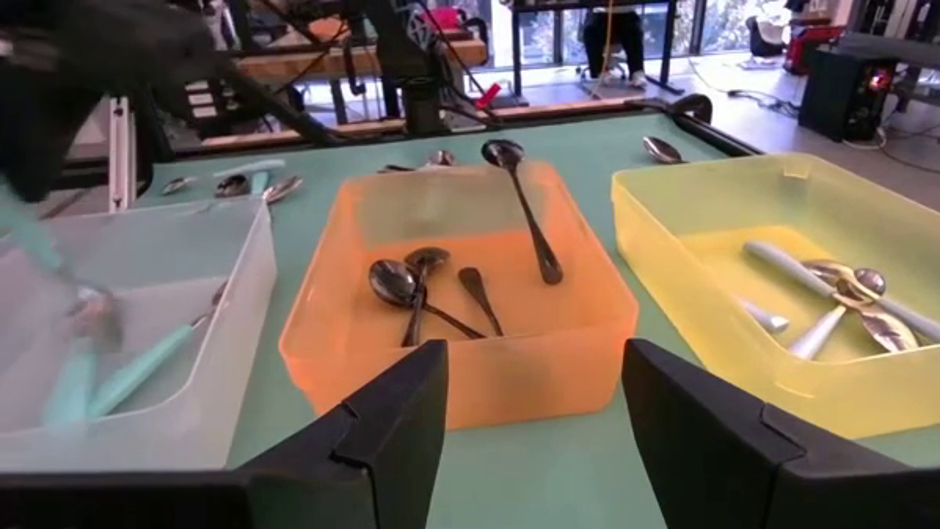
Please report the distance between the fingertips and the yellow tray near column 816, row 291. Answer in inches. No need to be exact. Around 14 in, I'd say.
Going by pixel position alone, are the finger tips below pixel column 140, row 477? No.
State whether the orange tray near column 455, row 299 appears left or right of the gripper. I'd say left.
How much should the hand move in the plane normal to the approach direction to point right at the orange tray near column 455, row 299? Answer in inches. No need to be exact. The in-plane displacement from the gripper axis to the orange tray near column 455, row 299 amounts to 2 in left and 4 in down.
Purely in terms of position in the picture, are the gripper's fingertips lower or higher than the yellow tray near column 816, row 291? In the picture, the gripper's fingertips appear lower than the yellow tray near column 816, row 291.
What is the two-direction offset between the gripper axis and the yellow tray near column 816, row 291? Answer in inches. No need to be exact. Move the gripper 9 in right and 3 in down.
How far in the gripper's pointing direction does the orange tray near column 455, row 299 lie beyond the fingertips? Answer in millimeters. Close to 286 mm.
